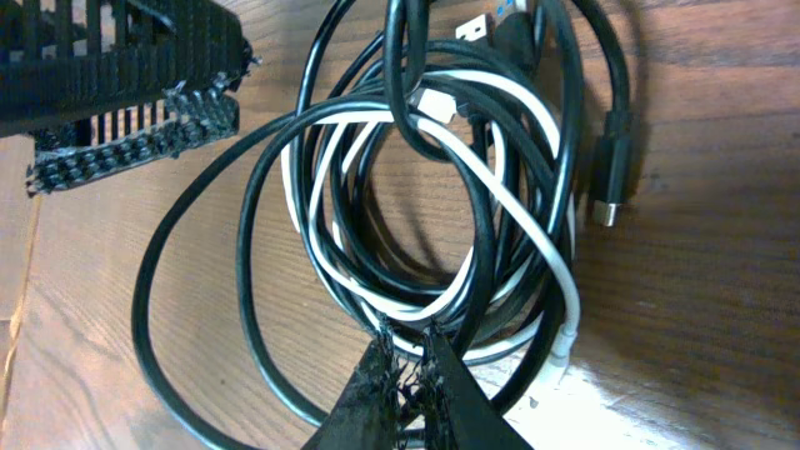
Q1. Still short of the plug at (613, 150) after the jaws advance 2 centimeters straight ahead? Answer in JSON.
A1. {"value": true}

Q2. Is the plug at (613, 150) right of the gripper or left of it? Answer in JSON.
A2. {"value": "right"}

